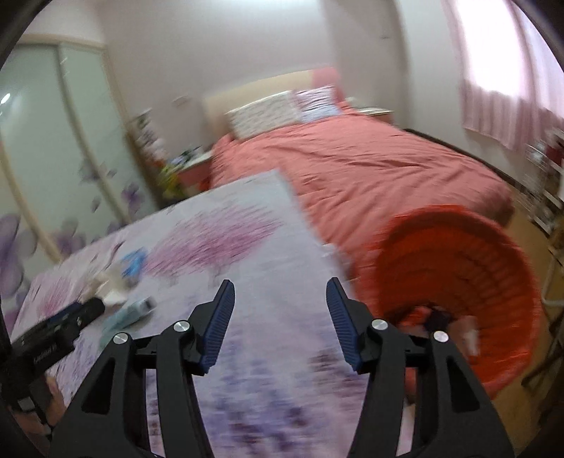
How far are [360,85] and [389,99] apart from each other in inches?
18.93

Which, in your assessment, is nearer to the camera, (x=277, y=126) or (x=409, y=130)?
(x=277, y=126)

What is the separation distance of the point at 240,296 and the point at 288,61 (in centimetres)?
241.0

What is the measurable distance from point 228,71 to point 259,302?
7.591ft

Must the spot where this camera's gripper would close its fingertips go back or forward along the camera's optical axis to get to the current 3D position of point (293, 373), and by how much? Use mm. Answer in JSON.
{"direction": "forward", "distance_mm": 30}

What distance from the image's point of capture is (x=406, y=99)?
7.344ft

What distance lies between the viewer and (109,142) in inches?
53.60

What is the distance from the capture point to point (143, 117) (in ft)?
5.310

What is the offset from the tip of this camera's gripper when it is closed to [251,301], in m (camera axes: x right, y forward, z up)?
(-0.036, 0.102, -0.043)

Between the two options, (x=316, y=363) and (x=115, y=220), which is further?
(x=115, y=220)

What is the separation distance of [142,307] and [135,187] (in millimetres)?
2017

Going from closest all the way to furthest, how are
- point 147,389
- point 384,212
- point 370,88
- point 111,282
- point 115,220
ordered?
point 147,389 → point 111,282 → point 384,212 → point 115,220 → point 370,88

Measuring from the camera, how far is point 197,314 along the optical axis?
8.4cm

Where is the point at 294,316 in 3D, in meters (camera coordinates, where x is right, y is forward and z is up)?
(0.011, 0.206, -0.086)

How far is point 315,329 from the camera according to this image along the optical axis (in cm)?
18.9

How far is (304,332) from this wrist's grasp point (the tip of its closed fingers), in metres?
0.087

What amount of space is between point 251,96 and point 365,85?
1.382 m

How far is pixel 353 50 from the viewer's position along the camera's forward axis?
5.875 feet

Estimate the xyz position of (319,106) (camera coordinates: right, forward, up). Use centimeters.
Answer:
(36.1, 191.3, 124.6)

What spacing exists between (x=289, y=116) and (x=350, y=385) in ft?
6.959

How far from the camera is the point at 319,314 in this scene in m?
0.200

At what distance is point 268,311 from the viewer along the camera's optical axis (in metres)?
0.216

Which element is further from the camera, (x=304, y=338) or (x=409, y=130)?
(x=409, y=130)

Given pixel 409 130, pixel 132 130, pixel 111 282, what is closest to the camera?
pixel 111 282

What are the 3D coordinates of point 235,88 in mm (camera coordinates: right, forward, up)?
(-473, 1798, 1405)

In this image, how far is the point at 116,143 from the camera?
1.475 m

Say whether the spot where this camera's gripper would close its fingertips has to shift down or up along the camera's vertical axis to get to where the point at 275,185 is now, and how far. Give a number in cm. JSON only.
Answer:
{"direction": "up", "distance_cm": 12.9}
